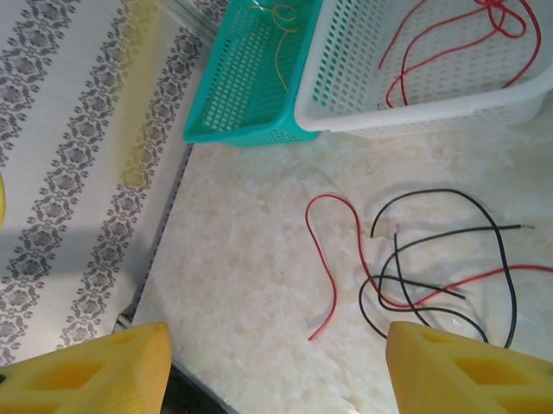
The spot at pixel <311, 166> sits 51 cm from the camera.
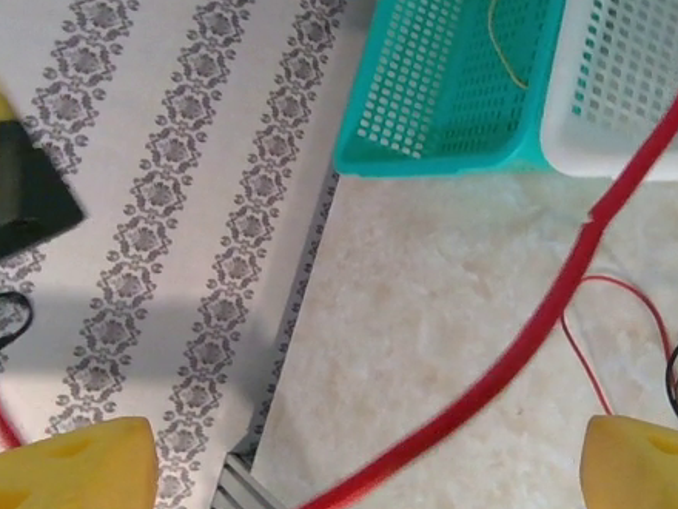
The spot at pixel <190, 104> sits 78 cm from the camera.
